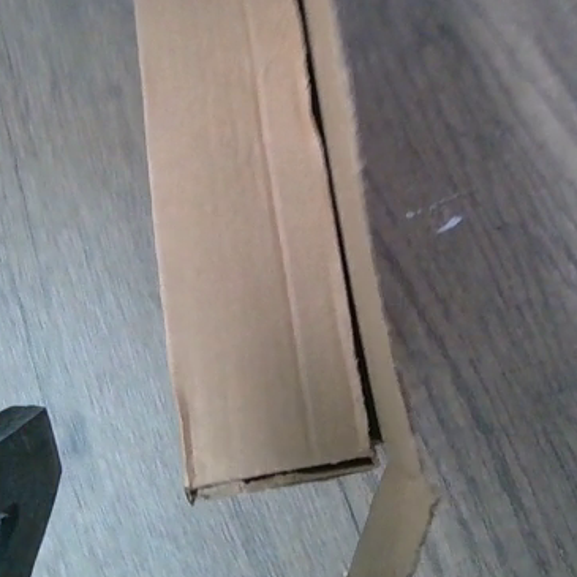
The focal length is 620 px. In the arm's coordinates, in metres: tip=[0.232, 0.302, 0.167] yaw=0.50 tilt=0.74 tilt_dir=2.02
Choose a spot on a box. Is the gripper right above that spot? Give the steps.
Box: at (286, 386)
Where the gripper would land: (326, 432)
Offset right in the picture ≈ -0.011 m
Offset up in the picture ≈ 0.012 m
Picture right, in the arm's axes = (cos(yaw), sin(yaw)) = (cos(0.50), sin(0.50)) = (0.878, 0.479)
Picture up, in the arm's axes = (-sin(yaw), cos(yaw)) = (-0.479, 0.878)
Move = offset right × picture right + offset up × picture up = -0.011 × (0.878, 0.479) + 0.012 × (-0.479, 0.878) = (-0.015, 0.005) m
New position = tip + move = (0.232, 0.302) + (-0.015, 0.005) = (0.217, 0.307) m
Length of the move = √((-0.015)² + 0.005²) = 0.016 m
Lined up (within 0.02 m)? 0.016 < 0.02, so yes
